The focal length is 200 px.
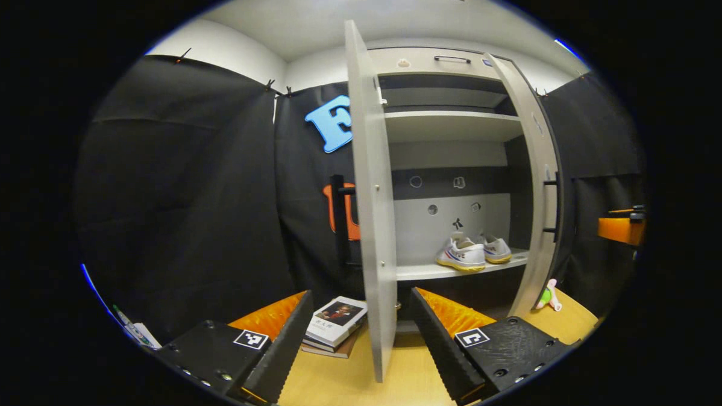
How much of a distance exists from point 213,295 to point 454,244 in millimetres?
954

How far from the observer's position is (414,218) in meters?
0.69

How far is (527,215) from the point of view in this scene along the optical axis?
19.06 inches

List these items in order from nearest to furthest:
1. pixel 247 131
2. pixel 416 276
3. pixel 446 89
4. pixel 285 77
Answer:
pixel 416 276 → pixel 446 89 → pixel 247 131 → pixel 285 77

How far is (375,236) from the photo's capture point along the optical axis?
0.641 feet

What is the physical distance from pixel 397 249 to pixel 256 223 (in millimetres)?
653

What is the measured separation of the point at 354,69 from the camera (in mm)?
187

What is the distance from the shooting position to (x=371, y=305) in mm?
196

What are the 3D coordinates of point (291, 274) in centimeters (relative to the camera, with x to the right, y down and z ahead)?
(-39.6, 46.2, 97.8)

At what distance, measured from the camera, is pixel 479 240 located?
1.697 feet

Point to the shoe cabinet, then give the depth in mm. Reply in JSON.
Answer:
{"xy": [451, 126], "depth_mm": 497}

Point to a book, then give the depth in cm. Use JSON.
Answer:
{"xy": [334, 321], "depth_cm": 55.6}

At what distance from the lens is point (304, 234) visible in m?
0.98

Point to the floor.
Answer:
(343, 382)

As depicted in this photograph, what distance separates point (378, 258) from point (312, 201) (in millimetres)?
831

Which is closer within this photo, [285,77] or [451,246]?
[451,246]

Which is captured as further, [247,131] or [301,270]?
[301,270]

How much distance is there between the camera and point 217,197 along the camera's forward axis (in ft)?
2.15

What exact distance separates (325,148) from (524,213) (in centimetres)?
100.3

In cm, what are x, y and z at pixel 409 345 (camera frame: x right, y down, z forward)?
(15.4, 51.9, 44.3)
